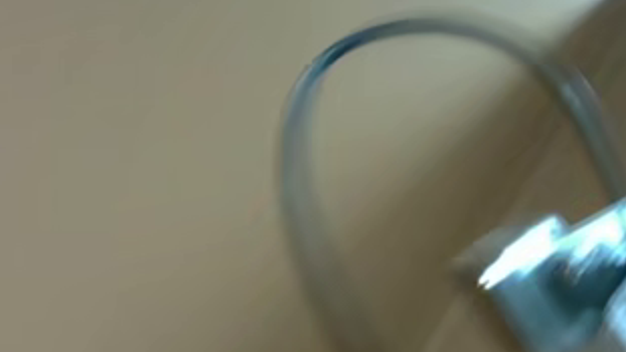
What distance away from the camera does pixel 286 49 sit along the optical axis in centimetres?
62.1

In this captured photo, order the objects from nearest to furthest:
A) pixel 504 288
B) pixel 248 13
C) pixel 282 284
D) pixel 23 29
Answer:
pixel 504 288
pixel 23 29
pixel 248 13
pixel 282 284

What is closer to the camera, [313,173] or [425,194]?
[313,173]

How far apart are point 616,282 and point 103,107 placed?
44.4 cm

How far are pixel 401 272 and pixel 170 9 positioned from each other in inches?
20.47

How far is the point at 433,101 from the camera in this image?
2.559 ft

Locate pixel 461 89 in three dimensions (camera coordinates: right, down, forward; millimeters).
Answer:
(187, -108, 801)

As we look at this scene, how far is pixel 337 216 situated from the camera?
0.776m

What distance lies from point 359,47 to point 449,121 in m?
0.202

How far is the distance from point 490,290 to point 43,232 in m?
0.466

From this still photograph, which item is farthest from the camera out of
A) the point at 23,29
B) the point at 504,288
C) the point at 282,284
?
the point at 282,284

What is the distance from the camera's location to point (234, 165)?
65.1 cm

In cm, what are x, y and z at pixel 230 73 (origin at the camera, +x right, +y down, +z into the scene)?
(-7.3, -9.3, 59.9)

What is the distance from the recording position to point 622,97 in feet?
2.922

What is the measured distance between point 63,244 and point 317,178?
0.875 ft

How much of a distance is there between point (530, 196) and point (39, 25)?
71.9 cm

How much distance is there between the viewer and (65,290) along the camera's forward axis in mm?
610

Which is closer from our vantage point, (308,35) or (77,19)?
(77,19)

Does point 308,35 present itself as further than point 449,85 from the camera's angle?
No

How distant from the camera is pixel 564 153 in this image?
0.933 metres

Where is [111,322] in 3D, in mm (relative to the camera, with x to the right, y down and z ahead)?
(-194, 143, 658)

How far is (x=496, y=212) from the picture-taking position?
979 mm

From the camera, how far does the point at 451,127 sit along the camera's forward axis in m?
0.824
